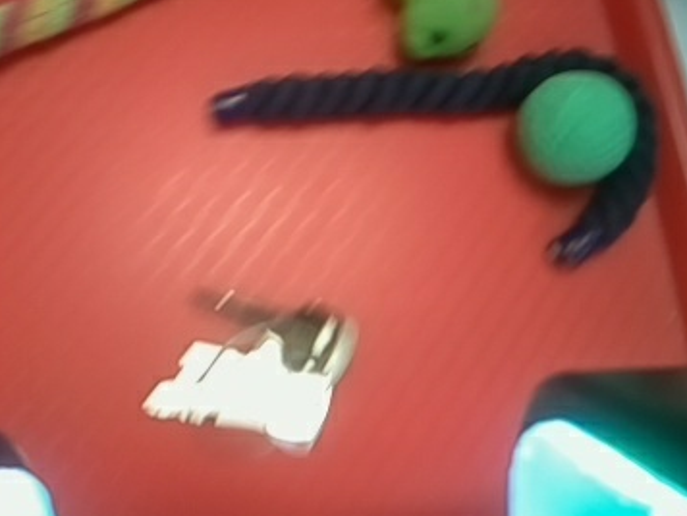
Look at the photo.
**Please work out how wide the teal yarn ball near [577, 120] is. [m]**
Roughly 0.041 meters.

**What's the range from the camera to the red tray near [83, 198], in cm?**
Roughly 24.1 centimeters.

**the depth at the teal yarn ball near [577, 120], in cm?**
Roughly 22.2 centimeters.

